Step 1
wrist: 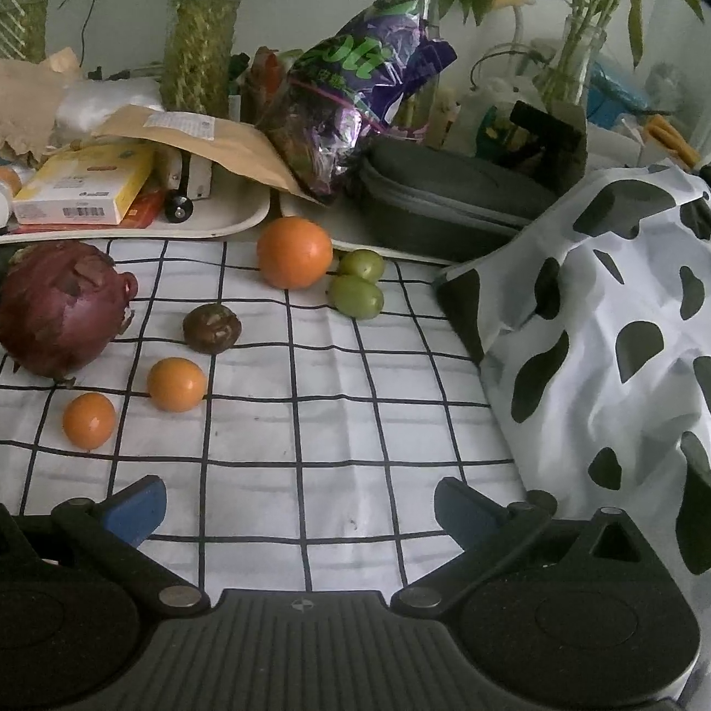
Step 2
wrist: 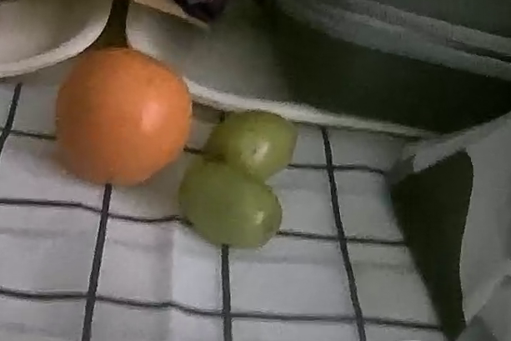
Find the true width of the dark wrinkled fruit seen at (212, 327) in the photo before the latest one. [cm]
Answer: 3 centimetres
